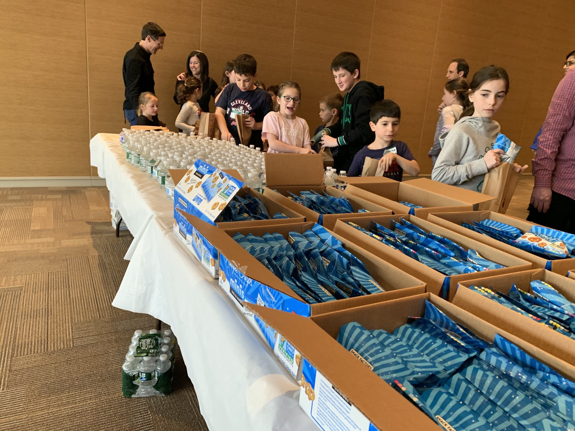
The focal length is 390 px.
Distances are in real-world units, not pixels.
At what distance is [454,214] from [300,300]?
831 mm

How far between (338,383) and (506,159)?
146 centimetres

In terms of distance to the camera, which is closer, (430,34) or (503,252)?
(503,252)

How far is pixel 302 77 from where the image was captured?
5.16m

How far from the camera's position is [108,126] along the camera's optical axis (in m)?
4.27

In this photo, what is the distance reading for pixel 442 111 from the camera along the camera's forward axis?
3.61 meters

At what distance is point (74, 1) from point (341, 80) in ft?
9.89

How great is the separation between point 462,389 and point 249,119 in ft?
8.67

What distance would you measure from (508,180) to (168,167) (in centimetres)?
144

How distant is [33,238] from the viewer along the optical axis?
2768 mm

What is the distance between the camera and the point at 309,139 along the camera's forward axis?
106 inches

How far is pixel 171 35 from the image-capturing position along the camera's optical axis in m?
4.32

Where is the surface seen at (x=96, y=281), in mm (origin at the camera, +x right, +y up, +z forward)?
(-1145, -395, 2314)

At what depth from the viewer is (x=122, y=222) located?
123 inches

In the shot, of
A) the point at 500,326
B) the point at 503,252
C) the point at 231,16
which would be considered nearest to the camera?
the point at 500,326

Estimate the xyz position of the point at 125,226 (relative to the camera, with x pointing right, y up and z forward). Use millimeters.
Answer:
(-1353, -91, 3217)

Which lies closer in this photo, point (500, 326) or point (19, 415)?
point (500, 326)

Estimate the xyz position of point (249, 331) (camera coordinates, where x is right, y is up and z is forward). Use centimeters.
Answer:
(-7, -22, 74)

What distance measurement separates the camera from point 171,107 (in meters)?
4.59

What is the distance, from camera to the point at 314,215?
1.13 meters

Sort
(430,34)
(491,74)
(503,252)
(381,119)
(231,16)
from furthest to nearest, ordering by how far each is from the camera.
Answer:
(430,34)
(231,16)
(381,119)
(491,74)
(503,252)

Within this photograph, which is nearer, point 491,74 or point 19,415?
point 19,415

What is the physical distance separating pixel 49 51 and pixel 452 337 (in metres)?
4.55
